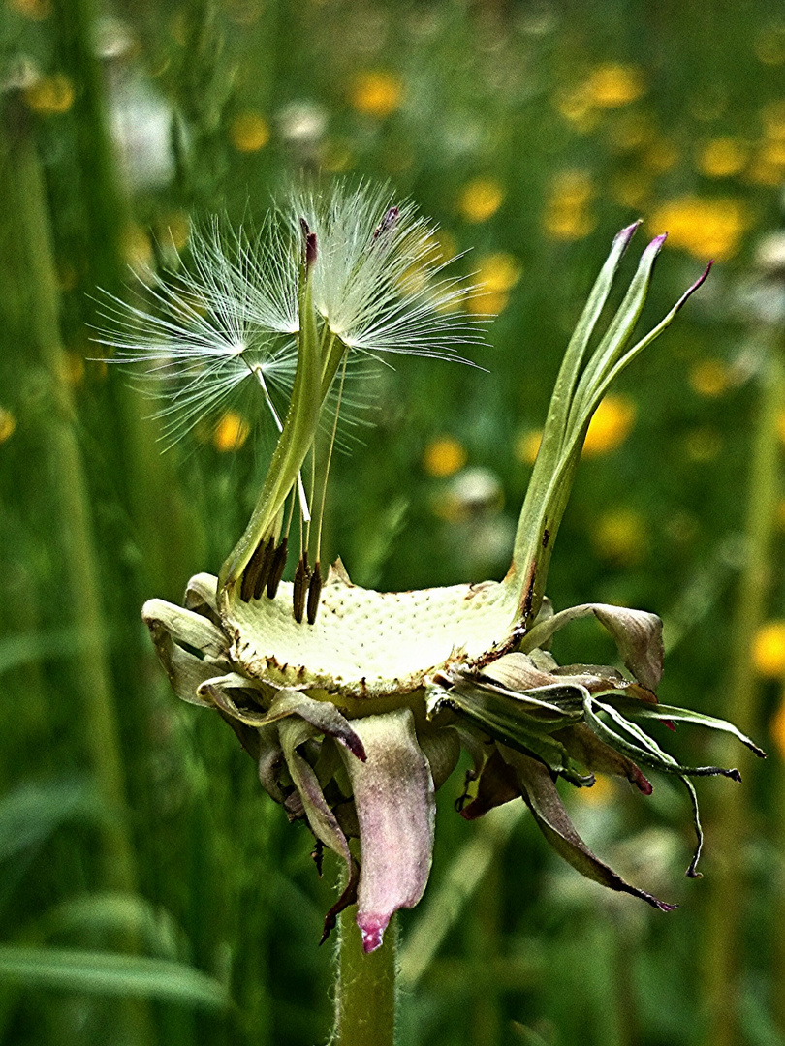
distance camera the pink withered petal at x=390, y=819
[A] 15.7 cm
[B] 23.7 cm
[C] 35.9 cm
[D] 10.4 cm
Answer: D
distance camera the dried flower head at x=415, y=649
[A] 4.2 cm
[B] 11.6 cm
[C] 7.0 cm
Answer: B
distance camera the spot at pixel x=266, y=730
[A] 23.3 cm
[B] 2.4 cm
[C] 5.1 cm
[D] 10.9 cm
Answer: D
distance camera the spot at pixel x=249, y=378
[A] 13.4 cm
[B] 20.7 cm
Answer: A
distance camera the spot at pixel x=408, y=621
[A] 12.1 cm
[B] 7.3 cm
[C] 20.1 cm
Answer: A
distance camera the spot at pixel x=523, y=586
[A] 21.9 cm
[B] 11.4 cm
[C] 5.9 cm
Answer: B
